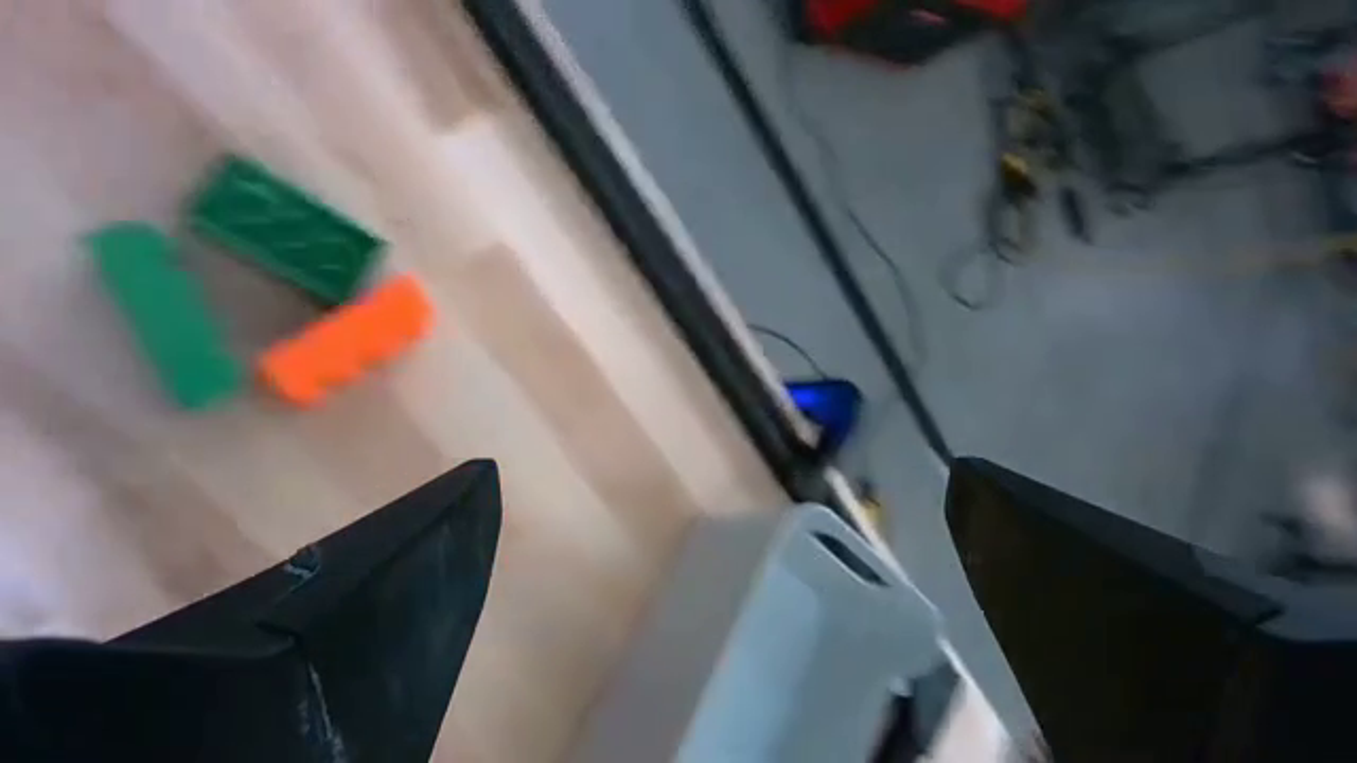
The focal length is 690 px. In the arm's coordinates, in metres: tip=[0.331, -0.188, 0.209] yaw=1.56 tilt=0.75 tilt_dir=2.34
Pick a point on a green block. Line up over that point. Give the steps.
Green block: pixel (153, 289)
Spot straight below the gripper: (407, 477)
Error right in the picture ≈ -0.093 m
Error up in the picture ≈ 0.062 m
Picture right, in the arm's axes = (cos(yaw), sin(yaw)) = (cos(1.56), sin(1.56)) = (0.011, 1.000)
Picture up, in the arm's axes = (-sin(yaw), cos(yaw)) = (-1.000, 0.011)
Move = error right × picture right + error up × picture up = -0.093 × (0.011, 1.000) + 0.062 × (-1.000, 0.011) = (-0.063, -0.092) m
New position = tip + move = (0.331, -0.188) + (-0.063, -0.092) = (0.268, -0.280) m
Distance to move = √((-0.063)² + (-0.092)²) = 0.112 m
Lined up before the move (within 0.02 m)? 0.112 ≥ 0.02, so no
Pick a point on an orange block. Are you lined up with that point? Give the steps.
Orange block: pixel (374, 327)
Spot straight below the gripper: (407, 477)
Error right in the picture ≈ -0.023 m
Error up in the picture ≈ 0.058 m
Picture right, in the arm's axes = (cos(yaw), sin(yaw)) = (cos(1.56), sin(1.56)) = (0.011, 1.000)
Picture up, in the arm's axes = (-sin(yaw), cos(yaw)) = (-1.000, 0.011)
Move = error right × picture right + error up × picture up = -0.023 × (0.011, 1.000) + 0.058 × (-1.000, 0.011) = (-0.058, -0.022) m
New position = tip + move = (0.331, -0.188) + (-0.058, -0.022) = (0.273, -0.210) m
Distance to move = √((-0.058)² + (-0.022)²) = 0.062 m
Lined up (within 0.02 m)? 0.062 ≥ 0.02, so no
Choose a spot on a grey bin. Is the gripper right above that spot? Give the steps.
Grey bin: pixel (785, 643)
Spot straight below the gripper: (407, 477)
Error right in the picture ≈ 0.221 m
Error up in the picture ≈ -0.098 m
Picture right, in the arm's axes = (cos(yaw), sin(yaw)) = (cos(1.56), sin(1.56)) = (0.011, 1.000)
Picture up, in the arm's axes = (-sin(yaw), cos(yaw)) = (-1.000, 0.011)
Move = error right × picture right + error up × picture up = 0.221 × (0.011, 1.000) + (-0.098) × (-1.000, 0.011) = (0.100, 0.220) m
New position = tip + move = (0.331, -0.188) + (0.100, 0.220) = (0.431, 0.032) m
Distance to move = √(0.100² + 0.220²) = 0.242 m
Lined up (within 0.02 m)? 0.242 ≥ 0.02, so no
